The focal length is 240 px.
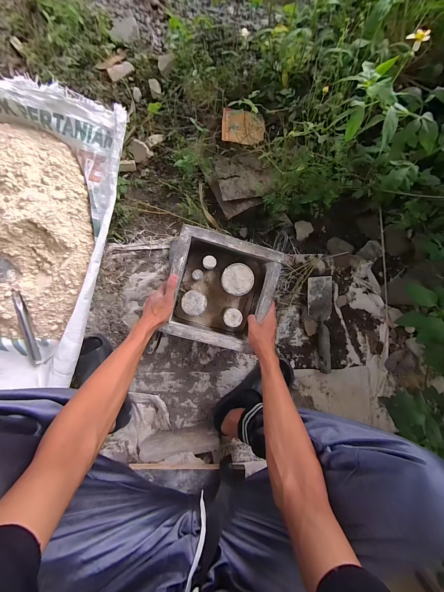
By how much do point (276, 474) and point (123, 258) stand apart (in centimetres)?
59.2

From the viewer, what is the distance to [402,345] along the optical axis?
26.47 inches

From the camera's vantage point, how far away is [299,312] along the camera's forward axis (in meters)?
0.680

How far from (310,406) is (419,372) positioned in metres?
0.320

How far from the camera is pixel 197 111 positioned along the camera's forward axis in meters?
0.650

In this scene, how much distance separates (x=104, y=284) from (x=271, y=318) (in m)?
0.459

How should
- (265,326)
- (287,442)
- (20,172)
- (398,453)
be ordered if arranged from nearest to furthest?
(398,453), (287,442), (265,326), (20,172)

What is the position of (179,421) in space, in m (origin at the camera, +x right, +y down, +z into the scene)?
(-0.119, 0.355, 0.668)

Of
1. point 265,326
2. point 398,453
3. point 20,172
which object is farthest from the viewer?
point 20,172

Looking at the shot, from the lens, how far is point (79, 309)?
58.0cm

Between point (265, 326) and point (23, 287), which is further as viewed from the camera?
point (23, 287)

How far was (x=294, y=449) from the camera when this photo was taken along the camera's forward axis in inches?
14.05

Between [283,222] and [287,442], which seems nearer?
[287,442]

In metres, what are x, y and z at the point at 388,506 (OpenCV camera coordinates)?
(0.206, 0.260, 0.291)

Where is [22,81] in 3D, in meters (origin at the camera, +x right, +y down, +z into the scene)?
(-0.482, -0.517, 0.568)

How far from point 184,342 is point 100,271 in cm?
30.3

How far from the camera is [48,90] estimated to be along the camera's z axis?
1.868 ft

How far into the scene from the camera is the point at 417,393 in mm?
671

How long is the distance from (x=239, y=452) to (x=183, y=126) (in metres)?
0.936

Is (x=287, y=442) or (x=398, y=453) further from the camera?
(x=287, y=442)

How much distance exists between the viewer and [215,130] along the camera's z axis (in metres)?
0.614

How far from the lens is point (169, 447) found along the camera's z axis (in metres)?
0.589

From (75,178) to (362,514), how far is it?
881 millimetres
